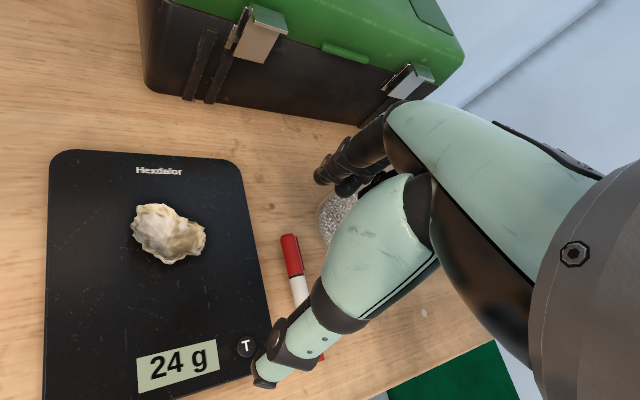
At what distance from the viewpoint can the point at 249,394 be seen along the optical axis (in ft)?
0.987

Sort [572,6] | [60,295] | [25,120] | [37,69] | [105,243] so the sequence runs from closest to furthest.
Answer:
1. [60,295]
2. [105,243]
3. [25,120]
4. [37,69]
5. [572,6]

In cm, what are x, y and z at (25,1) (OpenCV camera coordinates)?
(-30.8, -20.7, 35.3)

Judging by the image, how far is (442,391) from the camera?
1.169 m

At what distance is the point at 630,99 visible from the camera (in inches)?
30.35

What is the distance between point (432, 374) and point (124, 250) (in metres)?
1.224

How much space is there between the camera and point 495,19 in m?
0.777

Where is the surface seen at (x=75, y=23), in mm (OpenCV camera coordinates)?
(-270, -195, 373)

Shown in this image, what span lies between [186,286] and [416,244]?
0.260 meters

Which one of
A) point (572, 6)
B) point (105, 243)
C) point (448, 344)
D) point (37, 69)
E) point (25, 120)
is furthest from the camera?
point (572, 6)

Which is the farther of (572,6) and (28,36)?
(572,6)

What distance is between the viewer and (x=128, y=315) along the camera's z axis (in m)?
0.264

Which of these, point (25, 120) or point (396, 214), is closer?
point (396, 214)

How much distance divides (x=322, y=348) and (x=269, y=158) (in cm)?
33.7

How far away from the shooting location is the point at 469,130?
0.089m

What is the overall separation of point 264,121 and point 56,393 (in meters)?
0.347

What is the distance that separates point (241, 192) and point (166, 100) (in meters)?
0.143

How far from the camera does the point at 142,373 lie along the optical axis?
252 mm

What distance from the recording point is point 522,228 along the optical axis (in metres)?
0.060

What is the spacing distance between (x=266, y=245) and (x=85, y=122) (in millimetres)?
217

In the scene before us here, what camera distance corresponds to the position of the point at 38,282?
258 mm

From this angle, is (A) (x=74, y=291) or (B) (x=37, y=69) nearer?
(A) (x=74, y=291)

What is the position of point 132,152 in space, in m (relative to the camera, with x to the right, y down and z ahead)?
(-0.190, -0.048, 0.342)
